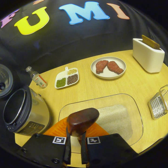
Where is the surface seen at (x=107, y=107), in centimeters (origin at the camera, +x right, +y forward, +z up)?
(9.1, 27.1, -10.0)

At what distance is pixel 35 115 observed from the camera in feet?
0.63

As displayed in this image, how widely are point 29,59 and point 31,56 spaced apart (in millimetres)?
36

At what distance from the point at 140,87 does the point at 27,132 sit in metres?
0.51

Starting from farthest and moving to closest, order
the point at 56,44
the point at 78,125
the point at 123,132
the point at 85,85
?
the point at 56,44 → the point at 85,85 → the point at 123,132 → the point at 78,125

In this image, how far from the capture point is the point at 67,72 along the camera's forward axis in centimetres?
50.0

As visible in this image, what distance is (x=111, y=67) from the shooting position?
0.39 meters

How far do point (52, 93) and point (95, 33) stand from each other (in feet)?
1.99

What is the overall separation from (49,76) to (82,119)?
0.57 meters

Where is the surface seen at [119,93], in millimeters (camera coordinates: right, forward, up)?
(155, 298, -45)

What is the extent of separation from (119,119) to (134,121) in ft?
0.21

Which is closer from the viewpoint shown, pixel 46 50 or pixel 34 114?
pixel 34 114

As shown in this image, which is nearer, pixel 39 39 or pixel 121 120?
pixel 121 120

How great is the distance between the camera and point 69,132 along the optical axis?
0.256ft

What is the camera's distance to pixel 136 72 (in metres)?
0.34

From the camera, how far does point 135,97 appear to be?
0.26m

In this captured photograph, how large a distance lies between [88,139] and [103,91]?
11.16 inches

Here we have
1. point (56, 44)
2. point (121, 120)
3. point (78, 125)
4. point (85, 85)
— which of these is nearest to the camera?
point (78, 125)

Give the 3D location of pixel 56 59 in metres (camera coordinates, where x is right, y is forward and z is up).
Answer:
(-0.234, 0.593, 0.243)

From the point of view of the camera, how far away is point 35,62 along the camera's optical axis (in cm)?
55.4

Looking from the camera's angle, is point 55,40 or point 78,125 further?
point 55,40

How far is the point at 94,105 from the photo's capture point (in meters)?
0.29

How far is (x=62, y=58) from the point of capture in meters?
0.60
